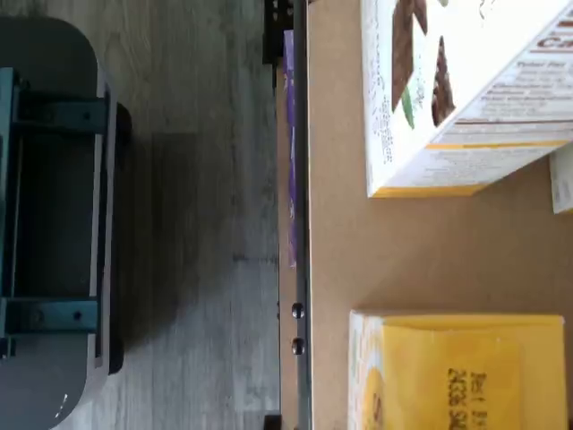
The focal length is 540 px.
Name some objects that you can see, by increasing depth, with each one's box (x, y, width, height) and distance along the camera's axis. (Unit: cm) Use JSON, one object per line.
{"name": "white tea box", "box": [362, 0, 211, 197], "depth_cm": 14.1}
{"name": "dark gray cart", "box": [0, 18, 131, 412], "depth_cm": 64.3}
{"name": "purple flat package", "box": [283, 30, 13, 237], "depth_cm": 75.8}

